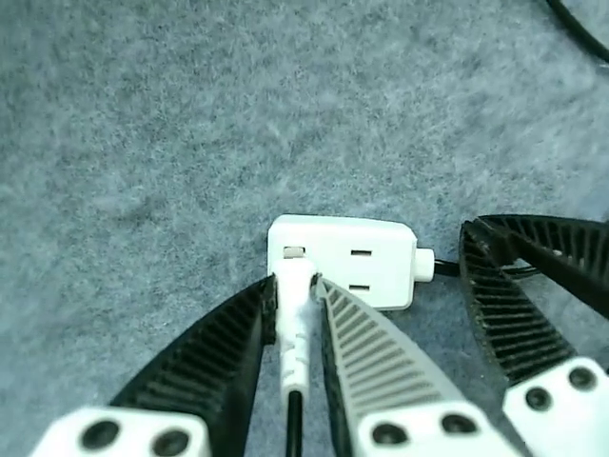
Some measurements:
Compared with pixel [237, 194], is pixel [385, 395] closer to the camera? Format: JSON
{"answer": true}
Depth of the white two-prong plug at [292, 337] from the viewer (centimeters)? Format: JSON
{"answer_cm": 11.9}
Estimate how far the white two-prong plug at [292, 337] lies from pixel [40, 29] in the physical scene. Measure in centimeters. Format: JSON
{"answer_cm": 10.6}
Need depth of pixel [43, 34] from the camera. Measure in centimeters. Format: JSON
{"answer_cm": 11.4}
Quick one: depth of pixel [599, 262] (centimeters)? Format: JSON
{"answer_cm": 10.4}
